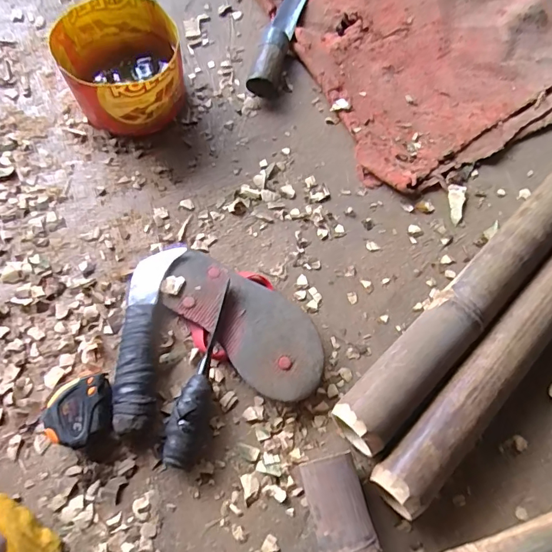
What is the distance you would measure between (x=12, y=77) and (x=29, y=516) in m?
0.582

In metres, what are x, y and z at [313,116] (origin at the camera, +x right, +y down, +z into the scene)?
(0.052, -0.220, 0.643)

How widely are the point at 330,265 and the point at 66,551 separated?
0.405 metres

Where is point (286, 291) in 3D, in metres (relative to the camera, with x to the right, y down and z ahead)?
(0.012, 0.018, 0.559)

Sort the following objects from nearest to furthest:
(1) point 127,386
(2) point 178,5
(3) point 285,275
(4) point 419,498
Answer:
(4) point 419,498
(1) point 127,386
(3) point 285,275
(2) point 178,5

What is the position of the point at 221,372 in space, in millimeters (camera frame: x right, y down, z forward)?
(-61, 108, 523)

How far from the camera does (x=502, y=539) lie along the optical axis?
0.435 metres

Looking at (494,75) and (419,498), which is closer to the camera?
(419,498)

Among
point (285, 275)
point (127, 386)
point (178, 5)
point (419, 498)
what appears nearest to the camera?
point (419, 498)

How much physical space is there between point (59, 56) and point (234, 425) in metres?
0.514

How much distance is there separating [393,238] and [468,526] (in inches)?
12.88

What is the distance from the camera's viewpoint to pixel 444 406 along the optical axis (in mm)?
465

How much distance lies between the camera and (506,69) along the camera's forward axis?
0.669 m

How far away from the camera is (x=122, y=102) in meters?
0.569

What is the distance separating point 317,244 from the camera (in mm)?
583

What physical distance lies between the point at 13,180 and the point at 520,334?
0.635m

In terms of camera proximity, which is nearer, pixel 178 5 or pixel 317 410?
pixel 317 410

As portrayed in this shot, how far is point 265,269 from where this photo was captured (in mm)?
570

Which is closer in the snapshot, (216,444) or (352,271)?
(216,444)

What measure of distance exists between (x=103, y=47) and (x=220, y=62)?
16.4 cm

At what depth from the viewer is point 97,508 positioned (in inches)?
18.33

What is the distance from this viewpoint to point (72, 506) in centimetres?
46.5

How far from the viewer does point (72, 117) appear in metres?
0.640
